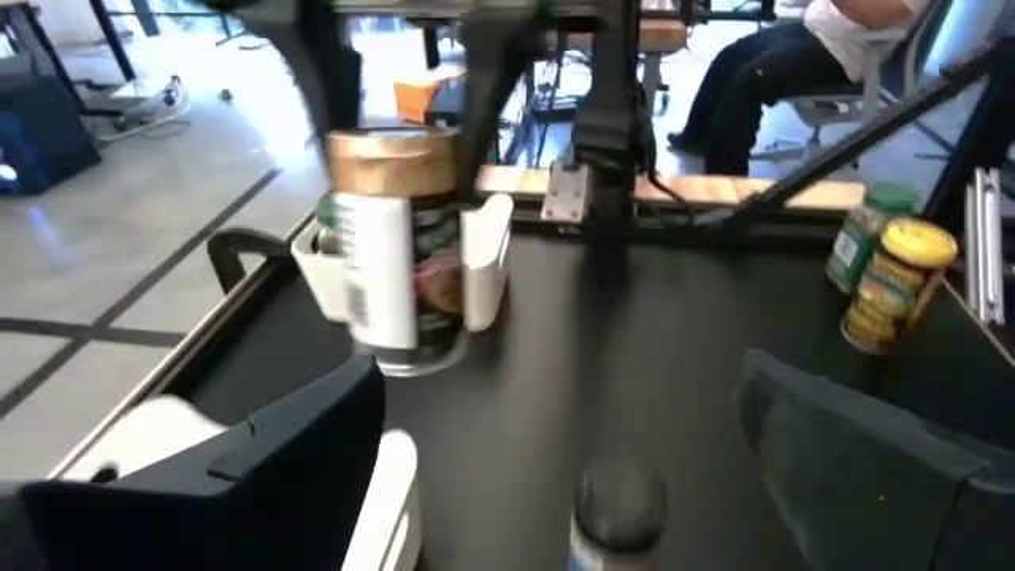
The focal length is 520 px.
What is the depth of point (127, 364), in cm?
164.7
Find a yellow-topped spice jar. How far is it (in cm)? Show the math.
Pixel: (917, 248)
Edges: (865, 351), (929, 223)
Size in the image = √((929 - 865)² + (351 - 223)²) = 143 px
True size ≈ 12.1 cm
Distance from the camera = focal length · true size / size in the image = 520 · 12.1 / 143 = 44.0 cm
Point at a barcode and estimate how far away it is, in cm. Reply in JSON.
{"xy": [354, 292], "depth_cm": 24.2}
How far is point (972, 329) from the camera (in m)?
0.48
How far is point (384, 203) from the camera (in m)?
0.21
